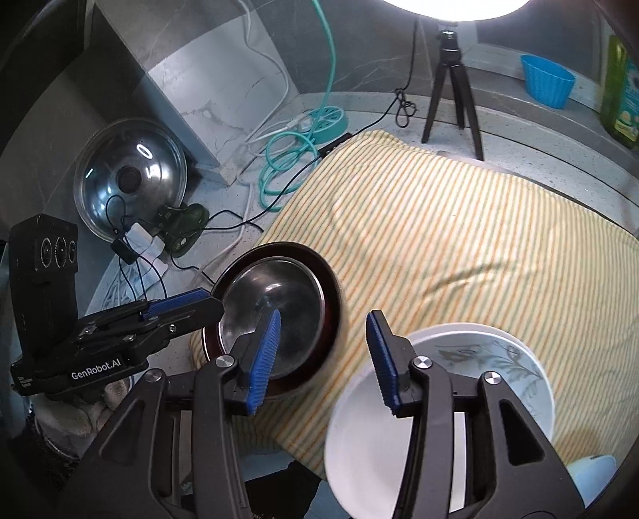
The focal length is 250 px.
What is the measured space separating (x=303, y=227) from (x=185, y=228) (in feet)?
1.028

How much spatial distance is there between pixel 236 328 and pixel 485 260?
0.262m

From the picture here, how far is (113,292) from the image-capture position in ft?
1.521

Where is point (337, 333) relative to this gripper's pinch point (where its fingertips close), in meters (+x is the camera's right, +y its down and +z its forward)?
(0.011, 0.021, 0.042)

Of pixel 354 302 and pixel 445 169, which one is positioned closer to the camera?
pixel 354 302

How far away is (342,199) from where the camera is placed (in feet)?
1.071

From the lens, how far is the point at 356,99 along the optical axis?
1.541ft

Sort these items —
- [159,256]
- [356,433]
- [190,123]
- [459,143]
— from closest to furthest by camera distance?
[356,433] < [459,143] < [190,123] < [159,256]

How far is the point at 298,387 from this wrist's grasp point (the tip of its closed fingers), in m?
0.071

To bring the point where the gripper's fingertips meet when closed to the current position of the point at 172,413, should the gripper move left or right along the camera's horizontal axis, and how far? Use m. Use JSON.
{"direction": "left", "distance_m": 0.053}

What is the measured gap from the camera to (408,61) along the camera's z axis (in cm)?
33.0

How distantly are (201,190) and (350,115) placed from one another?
1.331 ft

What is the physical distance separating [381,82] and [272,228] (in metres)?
0.377

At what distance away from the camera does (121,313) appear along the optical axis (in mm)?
142

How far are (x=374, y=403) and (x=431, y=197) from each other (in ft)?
0.785

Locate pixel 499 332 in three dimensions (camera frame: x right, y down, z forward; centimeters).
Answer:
(14.9, 6.6, 15.8)

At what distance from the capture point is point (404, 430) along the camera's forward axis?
0.155m

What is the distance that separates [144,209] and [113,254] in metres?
0.231

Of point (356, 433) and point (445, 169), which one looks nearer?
point (356, 433)

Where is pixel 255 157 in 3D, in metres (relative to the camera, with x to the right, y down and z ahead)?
(-0.151, -0.222, 0.529)

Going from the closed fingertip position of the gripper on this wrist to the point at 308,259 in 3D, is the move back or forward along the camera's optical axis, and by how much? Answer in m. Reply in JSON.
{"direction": "forward", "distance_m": 0.082}

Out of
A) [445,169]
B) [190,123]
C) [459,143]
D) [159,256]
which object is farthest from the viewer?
[159,256]

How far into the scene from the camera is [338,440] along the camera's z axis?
0.144 m

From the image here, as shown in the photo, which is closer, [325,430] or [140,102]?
[325,430]

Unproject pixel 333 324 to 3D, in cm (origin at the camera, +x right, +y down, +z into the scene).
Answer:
(1.0, 5.3, 17.6)

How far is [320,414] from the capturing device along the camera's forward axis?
205 mm

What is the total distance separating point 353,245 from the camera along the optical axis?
0.286 meters
